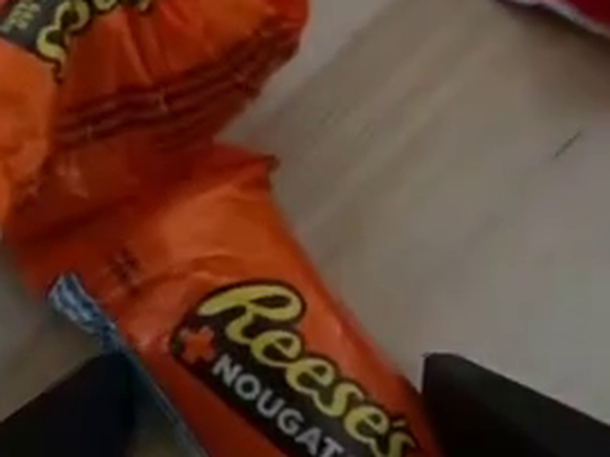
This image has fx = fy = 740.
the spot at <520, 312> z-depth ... 11.9 centimeters
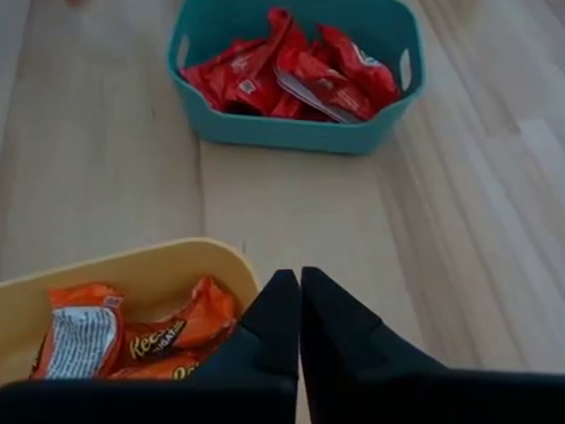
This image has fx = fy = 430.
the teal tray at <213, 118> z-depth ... 26.7 centimeters
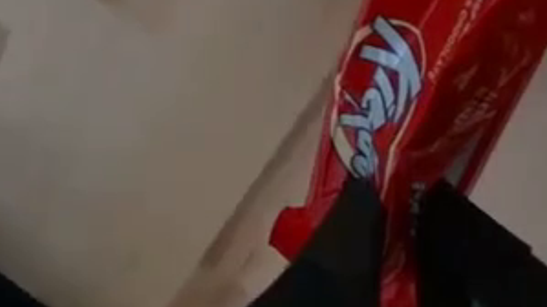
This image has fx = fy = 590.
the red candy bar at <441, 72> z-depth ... 8.0 centimeters
